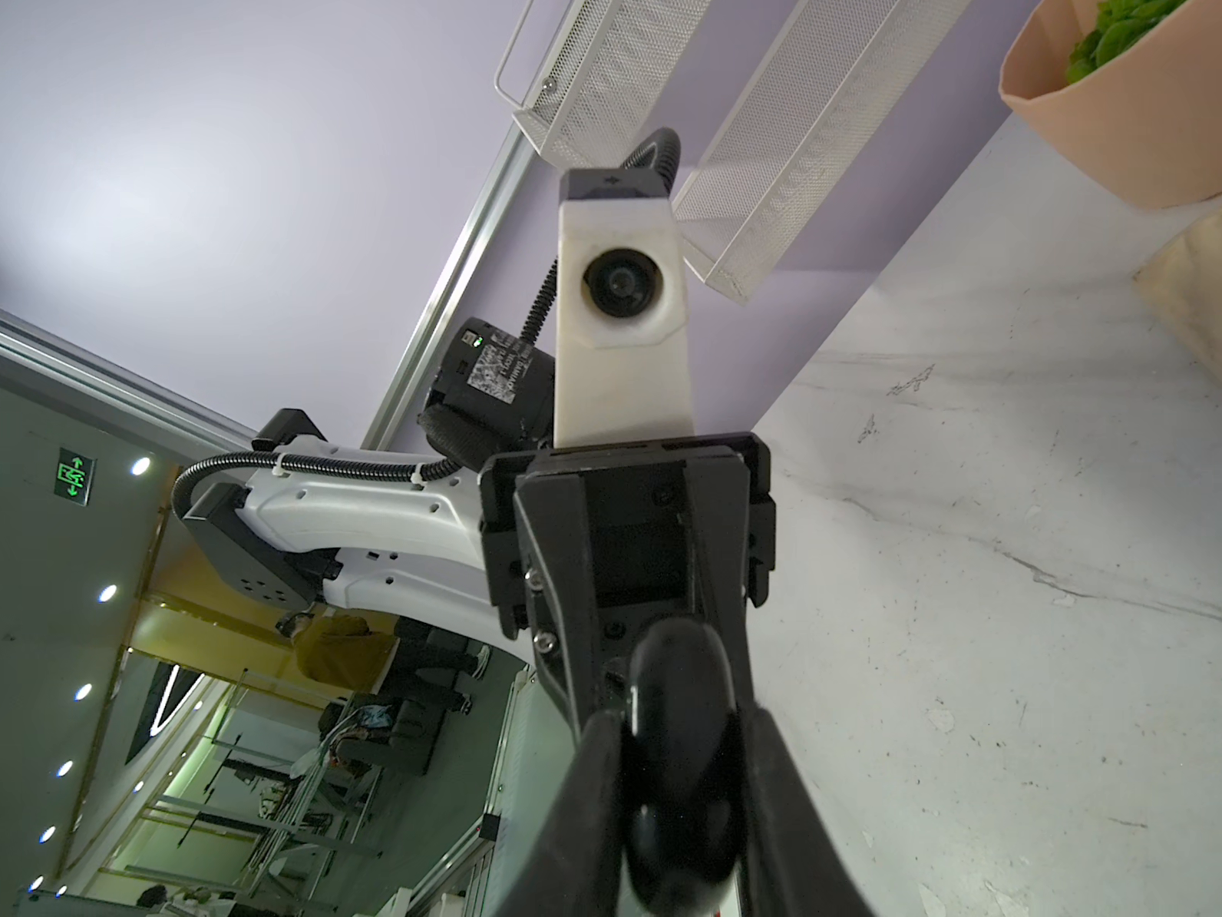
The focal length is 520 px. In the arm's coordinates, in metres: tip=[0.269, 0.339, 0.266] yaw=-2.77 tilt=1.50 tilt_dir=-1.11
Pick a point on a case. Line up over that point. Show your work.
Case: at (678, 737)
Where the gripper would land: below the image
Gap right in the image ≈ 0.010 m
Gap up in the image ≈ -0.006 m (as if seen from straight overhead; perspective puts the point's pixel above the landing spot)
Image right, in the arm's axes = (cos(yaw), sin(yaw)) = (cos(-2.77), sin(-2.77)) = (-0.932, -0.363)
Image up, in the arm's axes = (-sin(yaw), cos(yaw)) = (0.363, -0.932)
Move = gap right × image right + gap up × image up = 0.010 × (-0.932, -0.363) + (-0.006) × (0.363, -0.932) = (-0.011, 0.002) m
Goal = tip + move = (0.269, 0.339) + (-0.011, 0.002) = (0.258, 0.341) m
Length of the move = √((-0.011)² + 0.002²) = 0.011 m
Lined up before moving (within 0.02 m)? 0.011 < 0.02, so yes
